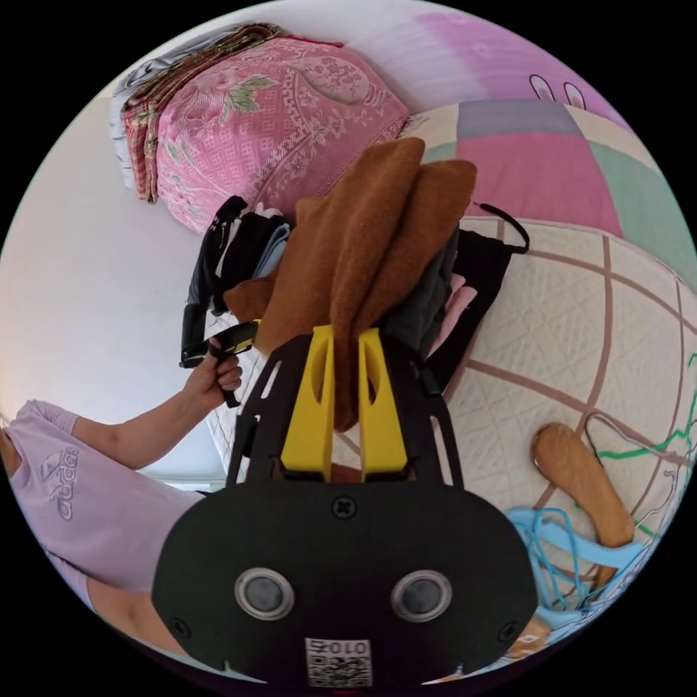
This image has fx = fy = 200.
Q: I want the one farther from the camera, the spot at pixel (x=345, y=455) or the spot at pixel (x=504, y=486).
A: spot at pixel (x=345, y=455)
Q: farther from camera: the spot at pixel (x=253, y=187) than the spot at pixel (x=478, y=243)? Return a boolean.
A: true
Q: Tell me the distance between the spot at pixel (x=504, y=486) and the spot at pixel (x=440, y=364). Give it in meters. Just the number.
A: 0.149
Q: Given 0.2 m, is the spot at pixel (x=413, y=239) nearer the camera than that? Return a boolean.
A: true
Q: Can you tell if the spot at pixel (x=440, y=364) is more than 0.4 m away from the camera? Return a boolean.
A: false
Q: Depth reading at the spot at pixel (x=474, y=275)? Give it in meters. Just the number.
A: 0.166
